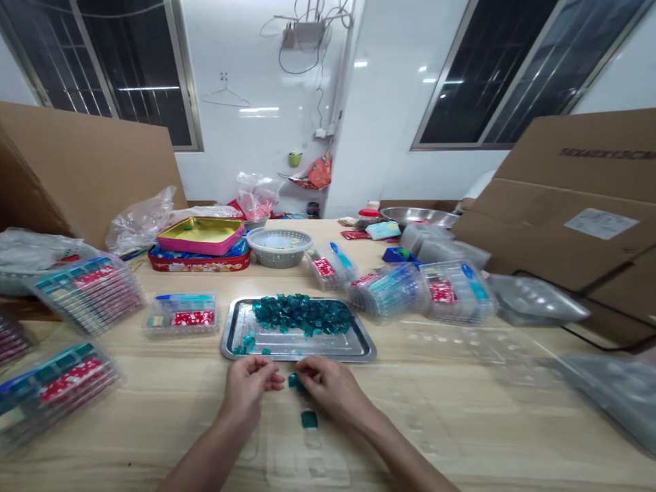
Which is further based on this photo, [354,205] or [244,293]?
[354,205]

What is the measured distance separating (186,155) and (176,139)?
0.632ft

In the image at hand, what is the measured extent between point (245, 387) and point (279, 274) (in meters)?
0.457

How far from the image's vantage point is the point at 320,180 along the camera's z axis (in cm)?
179.2

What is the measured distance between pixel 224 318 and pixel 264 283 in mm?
198

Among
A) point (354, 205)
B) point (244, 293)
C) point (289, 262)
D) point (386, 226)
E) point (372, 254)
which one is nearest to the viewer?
point (244, 293)

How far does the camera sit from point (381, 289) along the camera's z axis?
53.7 centimetres

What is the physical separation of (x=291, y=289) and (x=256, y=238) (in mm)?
278

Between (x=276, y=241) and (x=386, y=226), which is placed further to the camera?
(x=386, y=226)

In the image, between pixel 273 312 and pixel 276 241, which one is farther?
pixel 276 241

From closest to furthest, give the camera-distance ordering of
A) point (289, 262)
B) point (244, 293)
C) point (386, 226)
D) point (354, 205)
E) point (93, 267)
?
point (93, 267) → point (244, 293) → point (289, 262) → point (386, 226) → point (354, 205)

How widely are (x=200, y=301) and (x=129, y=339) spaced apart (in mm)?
185

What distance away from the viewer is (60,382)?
0.702ft

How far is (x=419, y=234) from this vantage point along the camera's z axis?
3.067 feet

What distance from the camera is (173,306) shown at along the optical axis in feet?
1.304

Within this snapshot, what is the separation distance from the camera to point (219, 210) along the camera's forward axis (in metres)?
0.729

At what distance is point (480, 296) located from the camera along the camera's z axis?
0.578m

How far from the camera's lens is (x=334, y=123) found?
163.8cm

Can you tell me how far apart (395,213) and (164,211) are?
115.1cm

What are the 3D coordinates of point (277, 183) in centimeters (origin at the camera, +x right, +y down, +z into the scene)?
(-22.5, -37.3, 94.2)

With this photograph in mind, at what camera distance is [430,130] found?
7.623 ft

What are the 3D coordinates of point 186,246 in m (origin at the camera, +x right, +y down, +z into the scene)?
(-0.440, 0.004, 0.582)

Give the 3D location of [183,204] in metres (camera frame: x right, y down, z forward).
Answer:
(-0.802, -0.317, 1.030)
